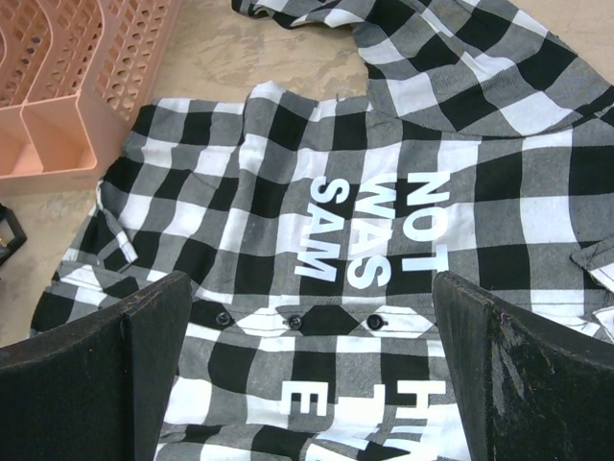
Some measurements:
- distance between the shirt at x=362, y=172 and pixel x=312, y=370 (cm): 18.3
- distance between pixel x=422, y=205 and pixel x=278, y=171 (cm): 14.6
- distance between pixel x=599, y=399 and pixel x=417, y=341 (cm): 25.9
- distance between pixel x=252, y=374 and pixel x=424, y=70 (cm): 32.5
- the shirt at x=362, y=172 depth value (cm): 39.1
